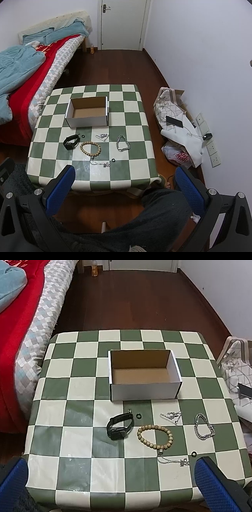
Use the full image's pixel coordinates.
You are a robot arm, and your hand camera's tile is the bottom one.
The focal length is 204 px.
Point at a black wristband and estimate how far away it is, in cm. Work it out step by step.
Location: (119, 426)
Edge pixels: (117, 415), (124, 438)
Size in the image = sqrt((124 - 117)^2 + (438 - 415)^2) = 24 px
Actual size ≈ 5.8 cm
Depth = focal length * actual size / size in the image = 204 * 5.8 / 24 = 49.3 cm
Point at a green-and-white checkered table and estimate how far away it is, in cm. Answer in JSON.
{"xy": [75, 471], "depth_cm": 42.8}
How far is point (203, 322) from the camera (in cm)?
150.5
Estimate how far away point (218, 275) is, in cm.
127.7
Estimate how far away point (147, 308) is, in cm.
160.5
